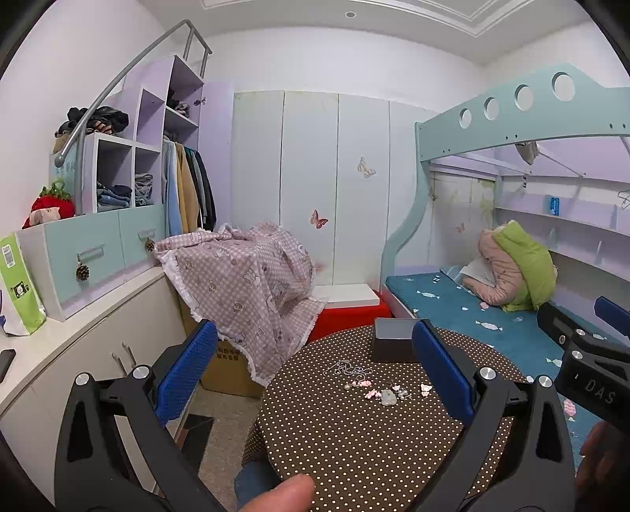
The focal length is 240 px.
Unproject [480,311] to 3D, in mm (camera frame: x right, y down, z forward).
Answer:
(1013, 356, 1200)

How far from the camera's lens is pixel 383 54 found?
143.4cm

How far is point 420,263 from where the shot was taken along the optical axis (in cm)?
185.0

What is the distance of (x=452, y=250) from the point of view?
6.057ft

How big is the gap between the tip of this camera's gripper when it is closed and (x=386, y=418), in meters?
0.34

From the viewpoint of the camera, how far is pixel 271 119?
59.86 inches

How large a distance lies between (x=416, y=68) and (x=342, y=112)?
86.4cm

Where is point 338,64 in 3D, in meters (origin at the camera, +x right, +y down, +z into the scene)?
(0.178, -1.462, 1.446)

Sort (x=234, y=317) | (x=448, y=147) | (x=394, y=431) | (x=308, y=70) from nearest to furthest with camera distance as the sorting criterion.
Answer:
1. (x=394, y=431)
2. (x=234, y=317)
3. (x=448, y=147)
4. (x=308, y=70)

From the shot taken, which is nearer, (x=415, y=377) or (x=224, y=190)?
(x=415, y=377)

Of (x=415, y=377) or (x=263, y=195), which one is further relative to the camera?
(x=263, y=195)

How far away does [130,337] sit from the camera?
2.052 ft

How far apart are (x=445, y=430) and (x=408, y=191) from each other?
1.71m

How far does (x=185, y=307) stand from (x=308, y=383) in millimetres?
872

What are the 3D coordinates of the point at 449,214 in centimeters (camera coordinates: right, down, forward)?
(111.9, -33.0, 177.4)

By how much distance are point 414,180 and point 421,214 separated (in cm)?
26.7

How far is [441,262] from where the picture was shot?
73.35 inches

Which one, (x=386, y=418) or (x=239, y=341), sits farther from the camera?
(x=239, y=341)

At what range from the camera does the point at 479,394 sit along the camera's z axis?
0.06m

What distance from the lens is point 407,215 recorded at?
1761 mm

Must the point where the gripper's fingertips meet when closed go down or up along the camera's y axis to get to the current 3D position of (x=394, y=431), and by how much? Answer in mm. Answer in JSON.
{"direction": "down", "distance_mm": 260}

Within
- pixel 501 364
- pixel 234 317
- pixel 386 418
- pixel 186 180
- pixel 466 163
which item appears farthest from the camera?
pixel 466 163

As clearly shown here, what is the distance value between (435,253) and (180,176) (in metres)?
1.92

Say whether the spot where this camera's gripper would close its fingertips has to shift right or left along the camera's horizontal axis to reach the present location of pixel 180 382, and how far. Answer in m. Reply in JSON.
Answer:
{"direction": "left", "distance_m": 0.049}

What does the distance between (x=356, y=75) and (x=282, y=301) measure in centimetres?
171.8

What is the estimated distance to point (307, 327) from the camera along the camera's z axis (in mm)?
1434

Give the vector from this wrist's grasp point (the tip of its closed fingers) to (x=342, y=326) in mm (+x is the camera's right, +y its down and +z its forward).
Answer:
(180, 444, 1400)
